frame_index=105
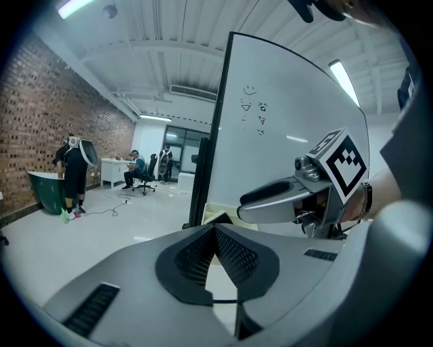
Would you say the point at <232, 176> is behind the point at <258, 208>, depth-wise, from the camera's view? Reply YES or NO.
YES.
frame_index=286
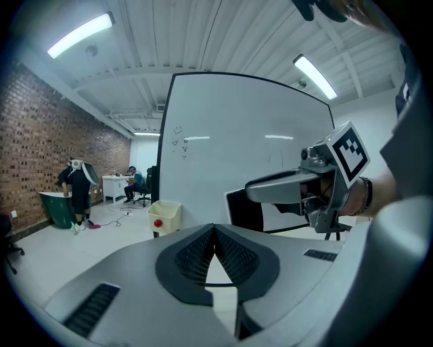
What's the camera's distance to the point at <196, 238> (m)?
Its depth is about 0.08 metres.
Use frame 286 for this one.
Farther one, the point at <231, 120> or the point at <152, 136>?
The point at <152, 136> is the farther one.
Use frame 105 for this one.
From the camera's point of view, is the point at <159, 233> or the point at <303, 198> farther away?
The point at <159, 233> is more distant.
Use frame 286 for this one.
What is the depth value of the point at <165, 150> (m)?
0.46 metres.
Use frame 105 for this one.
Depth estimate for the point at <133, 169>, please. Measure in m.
About 2.55 metres from the camera.
